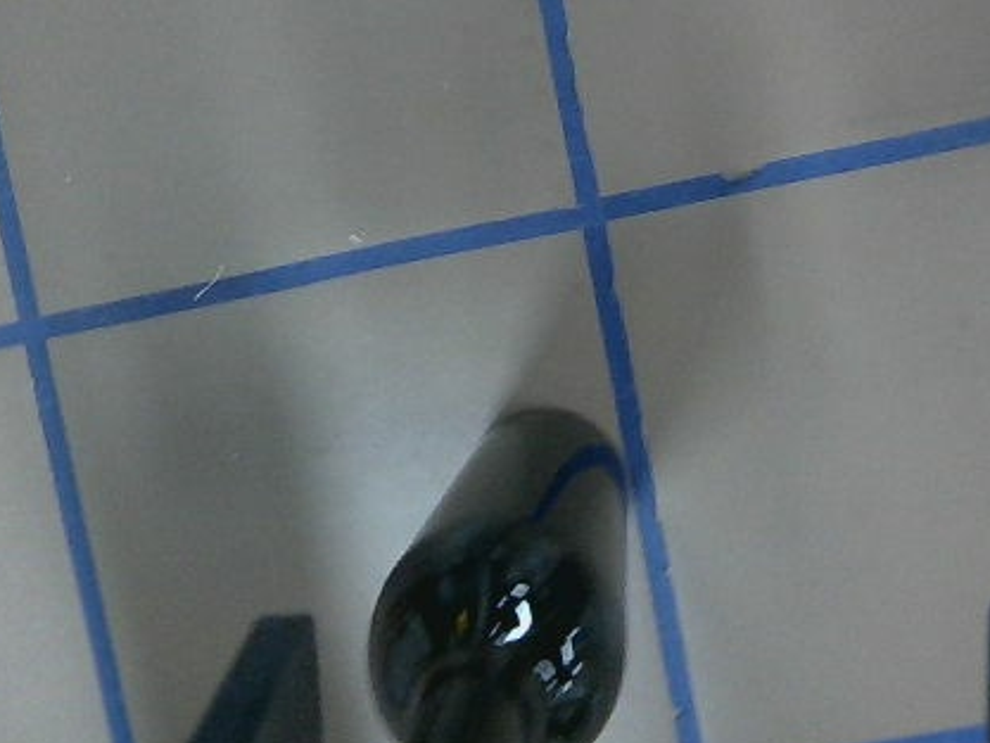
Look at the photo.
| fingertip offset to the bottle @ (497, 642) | left: 1.1 inches, then down: 2.3 inches, then forward: 4.5 inches |
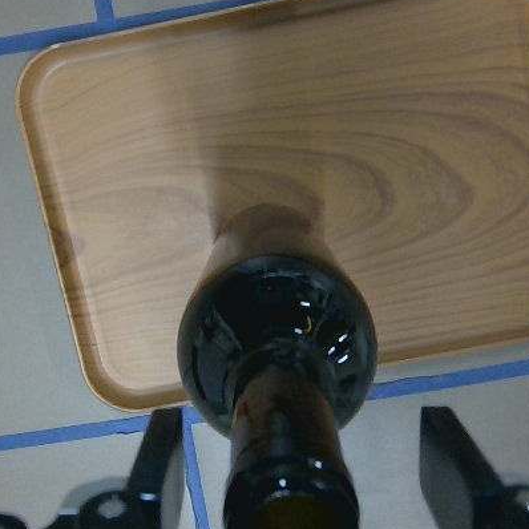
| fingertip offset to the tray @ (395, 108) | right: 2.8 inches, then up: 3.9 inches, then forward: 8.3 inches |
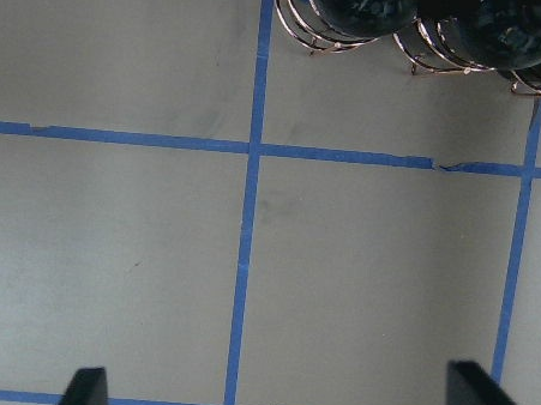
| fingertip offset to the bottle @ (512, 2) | right: 5.3 inches, then up: 5.3 inches, then forward: 5.5 inches |
